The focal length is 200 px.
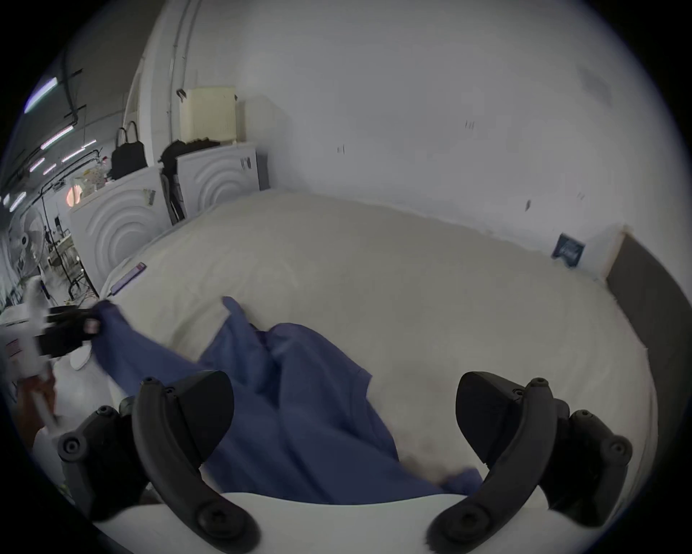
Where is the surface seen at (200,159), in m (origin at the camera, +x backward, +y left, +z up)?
(-0.815, 0.801, 0.647)

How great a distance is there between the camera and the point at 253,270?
17.81 inches

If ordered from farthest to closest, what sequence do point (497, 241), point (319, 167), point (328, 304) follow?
point (319, 167)
point (497, 241)
point (328, 304)

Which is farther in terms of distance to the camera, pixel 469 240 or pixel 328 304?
pixel 469 240

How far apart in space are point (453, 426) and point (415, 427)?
5.2 centimetres

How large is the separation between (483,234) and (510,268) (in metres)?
0.250

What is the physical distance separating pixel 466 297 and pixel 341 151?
100.9 cm

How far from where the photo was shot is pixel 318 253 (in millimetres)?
516

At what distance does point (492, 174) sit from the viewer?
0.678 m

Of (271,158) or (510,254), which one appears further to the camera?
(271,158)

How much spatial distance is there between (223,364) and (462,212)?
104.6 centimetres

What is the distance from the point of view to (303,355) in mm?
264

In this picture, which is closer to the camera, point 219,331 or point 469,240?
point 219,331

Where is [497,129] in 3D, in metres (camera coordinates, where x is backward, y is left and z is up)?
(-0.558, -0.646, 0.629)

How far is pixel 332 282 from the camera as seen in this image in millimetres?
419

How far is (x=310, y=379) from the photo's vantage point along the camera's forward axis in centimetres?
23.9

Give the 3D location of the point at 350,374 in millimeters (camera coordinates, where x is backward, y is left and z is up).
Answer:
(-254, -5, -130)

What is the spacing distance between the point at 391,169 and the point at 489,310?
84.0cm

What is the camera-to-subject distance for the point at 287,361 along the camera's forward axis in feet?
0.835

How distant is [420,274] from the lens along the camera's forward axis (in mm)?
448

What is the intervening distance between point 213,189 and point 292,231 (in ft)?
2.585

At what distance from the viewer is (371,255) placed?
1.661 feet

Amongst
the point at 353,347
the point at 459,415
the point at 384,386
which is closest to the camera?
the point at 459,415
